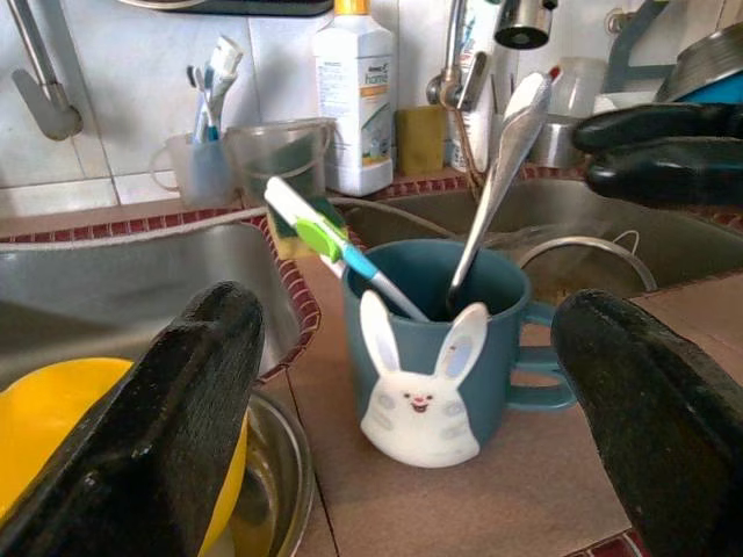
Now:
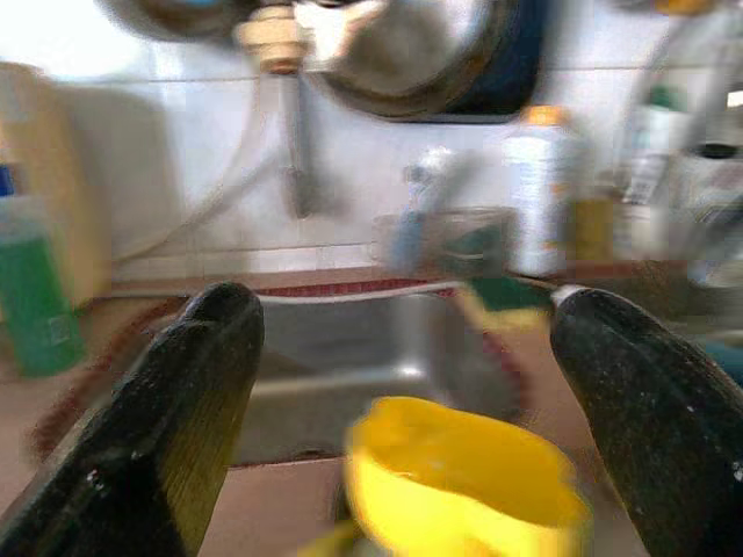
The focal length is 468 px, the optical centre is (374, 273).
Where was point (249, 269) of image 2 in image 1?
[14, 212]
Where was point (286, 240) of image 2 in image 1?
[57, 173]
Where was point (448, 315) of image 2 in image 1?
[260, 246]
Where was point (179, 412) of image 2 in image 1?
on the gripper
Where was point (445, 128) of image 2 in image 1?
[241, 22]
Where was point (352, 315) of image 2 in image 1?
[151, 257]
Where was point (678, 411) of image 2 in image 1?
on the gripper
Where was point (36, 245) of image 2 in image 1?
out of view
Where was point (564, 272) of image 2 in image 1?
[390, 189]
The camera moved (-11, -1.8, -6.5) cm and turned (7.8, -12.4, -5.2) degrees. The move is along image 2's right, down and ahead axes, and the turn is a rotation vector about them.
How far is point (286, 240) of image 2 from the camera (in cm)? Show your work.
Match in image 1: (57, 173)
Lens distortion: small
Corrected for the turn = (57, 173) rotated by (-7.8, 12.4, 5.2) degrees = (198, 225)
Disparity in x = 198 − 286 = -88 px
Pixels from centre = 198 − 374 = -176 px
Depth = (focal length × move right − pixels from centre × move ahead) / disparity = (468 × (-11) − (-176) × (-6.5)) / (-88) = (-5148 − 1144) / (-88) = -6292 / (-88) = 71.5 cm
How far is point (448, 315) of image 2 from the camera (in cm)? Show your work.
Match in image 1: (260, 246)
Lens distortion: small
Corrected for the turn = (260, 246) rotated by (-7.8, 12.4, 5.2) degrees = (363, 304)
Disparity in x = 363 − 448 = -85 px
Pixels from centre = 363 − 374 = -11 px
Depth = (focal length × move right − pixels from centre × move ahead) / disparity = (468 × (-11) − (-11) × (-6.5)) / (-85) = (-5148 − 71.5) / (-85) = -5219.5 / (-85) = 61.4 cm
